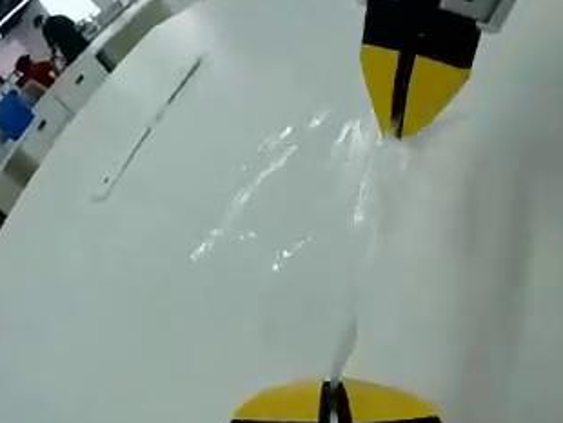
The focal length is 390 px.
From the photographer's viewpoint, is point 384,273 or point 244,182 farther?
point 244,182

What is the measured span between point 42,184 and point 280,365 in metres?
0.816

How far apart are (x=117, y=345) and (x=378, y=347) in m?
0.227

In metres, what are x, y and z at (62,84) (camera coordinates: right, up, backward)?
(-1.388, 0.769, -2.034)

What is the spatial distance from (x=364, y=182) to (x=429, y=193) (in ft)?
0.163

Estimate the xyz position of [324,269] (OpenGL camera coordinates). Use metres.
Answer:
(0.026, -0.036, -0.234)

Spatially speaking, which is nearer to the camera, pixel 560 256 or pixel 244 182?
pixel 560 256

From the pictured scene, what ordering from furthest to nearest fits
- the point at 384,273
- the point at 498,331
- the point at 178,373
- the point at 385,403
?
1. the point at 178,373
2. the point at 384,273
3. the point at 498,331
4. the point at 385,403

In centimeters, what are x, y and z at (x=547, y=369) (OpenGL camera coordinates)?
(11.6, -7.2, -13.1)

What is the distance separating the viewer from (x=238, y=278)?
268 millimetres

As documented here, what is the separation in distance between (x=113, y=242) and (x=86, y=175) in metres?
0.266

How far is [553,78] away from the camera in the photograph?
21.7 centimetres

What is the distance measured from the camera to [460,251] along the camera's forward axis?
0.191 m

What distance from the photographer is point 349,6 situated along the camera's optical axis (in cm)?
46.1

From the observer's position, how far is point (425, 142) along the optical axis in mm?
249

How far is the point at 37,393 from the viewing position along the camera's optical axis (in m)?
0.329

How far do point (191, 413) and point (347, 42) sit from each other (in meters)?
0.385

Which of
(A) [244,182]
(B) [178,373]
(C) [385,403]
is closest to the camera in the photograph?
(C) [385,403]

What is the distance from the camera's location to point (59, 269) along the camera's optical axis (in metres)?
0.453

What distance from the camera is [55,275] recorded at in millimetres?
453

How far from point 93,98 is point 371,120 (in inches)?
38.46

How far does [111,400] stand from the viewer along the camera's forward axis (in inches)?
10.38

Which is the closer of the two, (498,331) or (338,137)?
(498,331)
